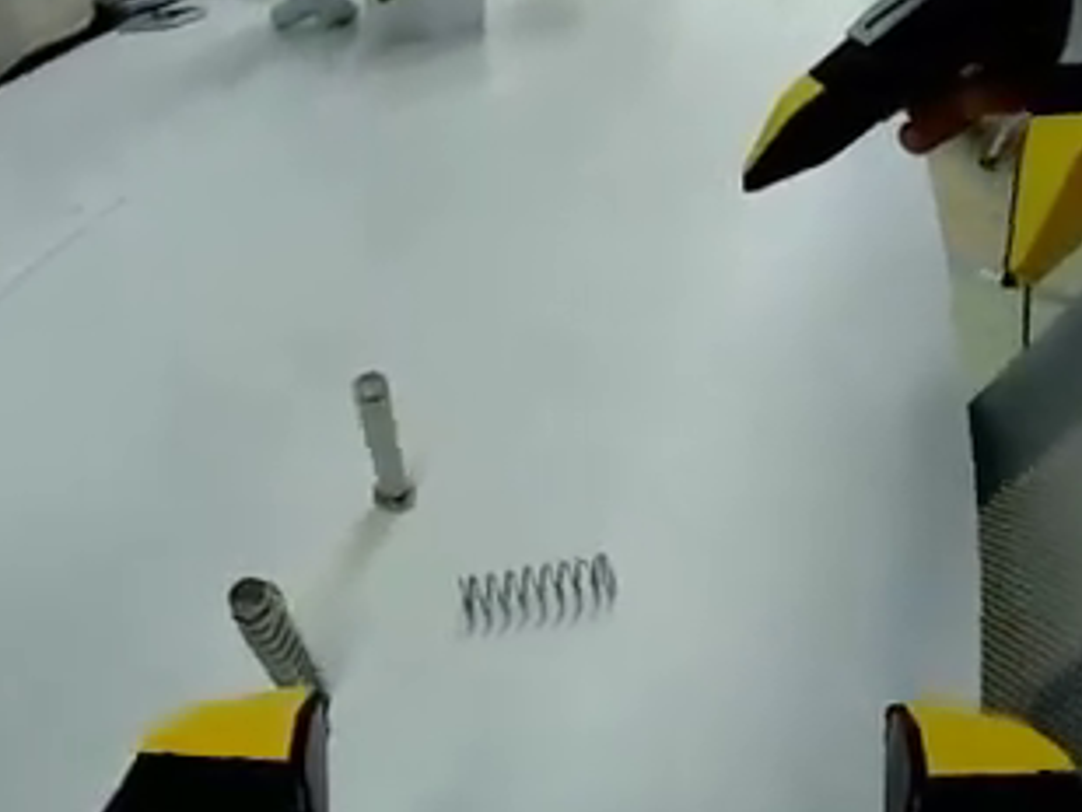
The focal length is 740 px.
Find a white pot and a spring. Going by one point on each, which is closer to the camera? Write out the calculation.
White pot: pixel (442, 12), depth ≈ 72.5 cm
Spring: pixel (544, 596), depth ≈ 24.3 cm
Comparison: 24.3 < 72.5
Closer to the camera: spring
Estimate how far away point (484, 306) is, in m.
0.366
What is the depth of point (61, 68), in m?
0.778
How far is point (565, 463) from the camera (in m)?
0.289
